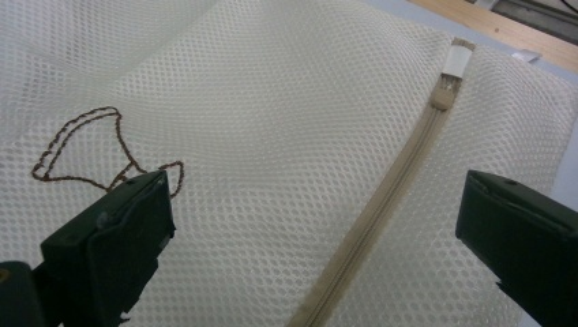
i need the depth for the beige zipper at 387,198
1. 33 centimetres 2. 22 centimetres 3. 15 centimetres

3

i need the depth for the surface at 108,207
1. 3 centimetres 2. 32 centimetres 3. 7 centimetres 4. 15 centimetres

3

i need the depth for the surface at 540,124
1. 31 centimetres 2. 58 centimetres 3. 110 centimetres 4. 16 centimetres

4

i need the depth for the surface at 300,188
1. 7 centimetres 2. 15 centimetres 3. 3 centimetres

2

